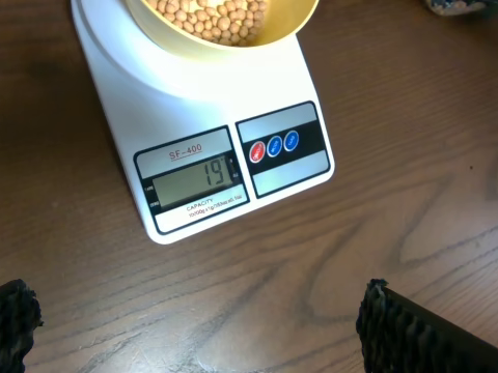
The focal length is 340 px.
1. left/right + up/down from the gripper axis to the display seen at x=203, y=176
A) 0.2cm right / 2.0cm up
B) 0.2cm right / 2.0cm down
B
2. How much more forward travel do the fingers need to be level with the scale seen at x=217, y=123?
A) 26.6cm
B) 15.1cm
B
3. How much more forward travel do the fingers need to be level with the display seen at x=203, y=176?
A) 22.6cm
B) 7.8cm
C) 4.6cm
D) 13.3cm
D
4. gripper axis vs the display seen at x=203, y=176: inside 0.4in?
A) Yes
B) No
B
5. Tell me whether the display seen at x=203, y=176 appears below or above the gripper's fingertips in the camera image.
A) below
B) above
B
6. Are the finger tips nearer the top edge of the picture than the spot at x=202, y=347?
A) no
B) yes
B
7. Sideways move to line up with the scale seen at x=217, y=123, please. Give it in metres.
0.011m right.
